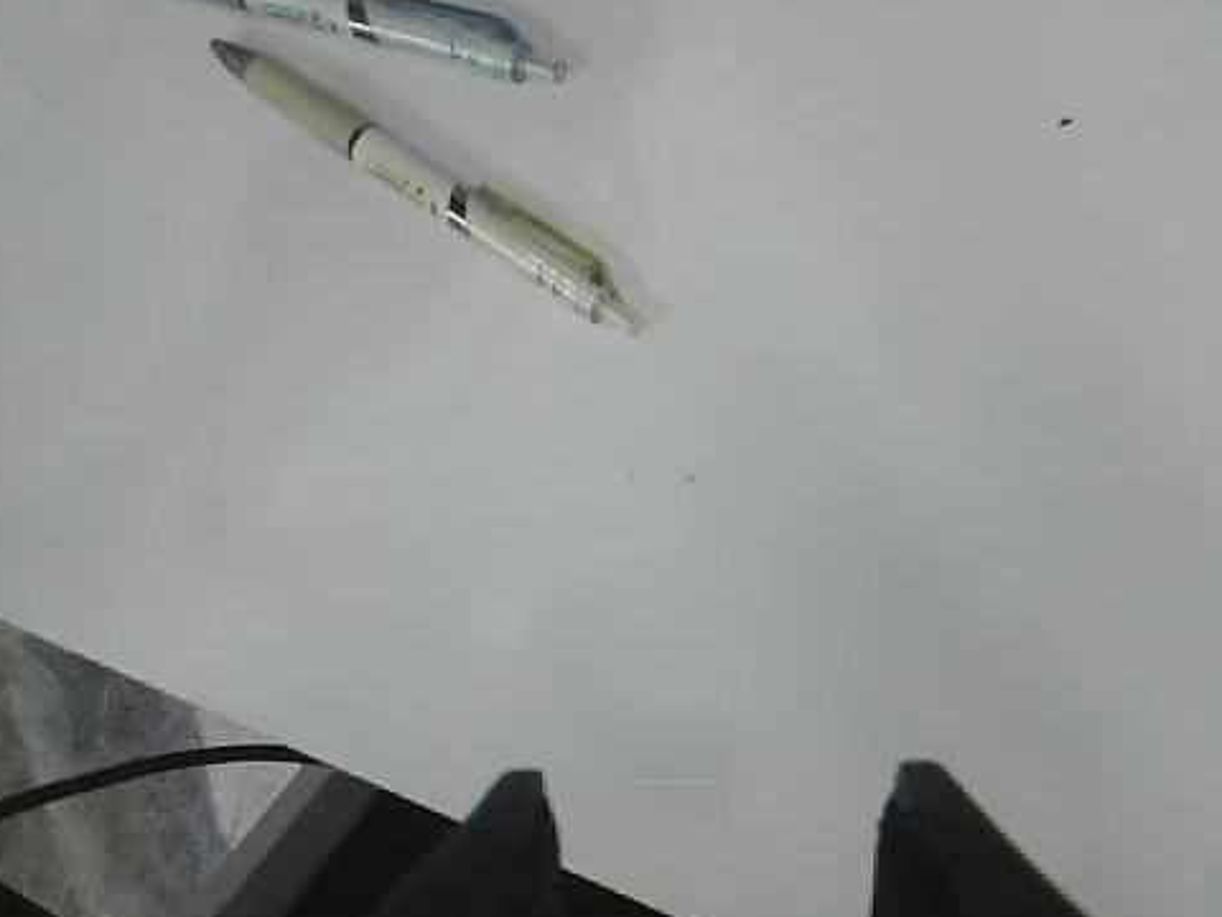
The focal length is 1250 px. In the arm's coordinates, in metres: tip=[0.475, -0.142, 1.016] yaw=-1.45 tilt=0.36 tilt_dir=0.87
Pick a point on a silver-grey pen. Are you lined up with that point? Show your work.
Silver-grey pen: pixel (400, 21)
Where the gripper would land: (901, 502)
Error right in the picture ≈ -0.140 m
Error up in the picture ≈ 0.129 m
Picture right, in the arm's axes = (cos(yaw), sin(yaw)) = (cos(-1.45), sin(-1.45)) = (0.121, -0.993)
Picture up, in the arm's axes = (-sin(yaw), cos(yaw)) = (0.993, 0.121)
Move = error right * picture right + error up * picture up = -0.140 * (0.121, -0.993) + 0.129 * (0.993, 0.121) = (0.111, 0.155) m
Target = tip + move = (0.475, -0.142) + (0.111, 0.155) = (0.586, 0.013) m
Length of the move = sqrt(0.111^2 + 0.155^2) = 0.191 m
Lined up (within 0.02 m)? 0.191 >= 0.02, so no
